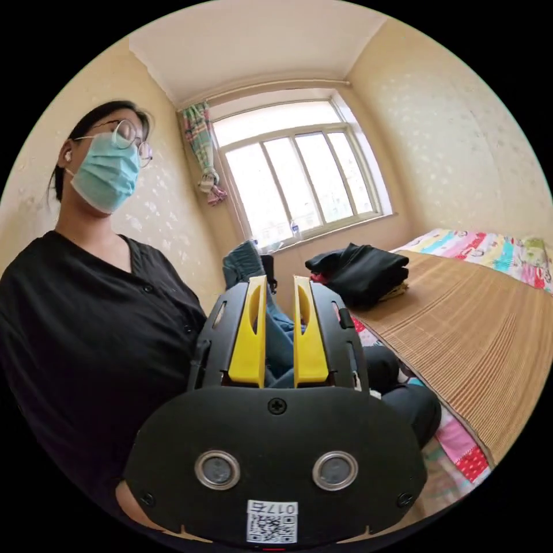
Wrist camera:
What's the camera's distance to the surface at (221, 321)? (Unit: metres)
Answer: 0.08 m
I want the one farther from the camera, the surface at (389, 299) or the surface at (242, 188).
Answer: the surface at (242, 188)
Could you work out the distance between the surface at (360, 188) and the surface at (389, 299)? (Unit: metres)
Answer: 1.92 m
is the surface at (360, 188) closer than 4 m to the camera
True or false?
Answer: true
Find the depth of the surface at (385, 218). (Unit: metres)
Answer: 1.73 m
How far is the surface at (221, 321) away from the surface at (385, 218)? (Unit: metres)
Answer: 2.37 m
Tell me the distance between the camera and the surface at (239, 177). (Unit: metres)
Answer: 1.75 m
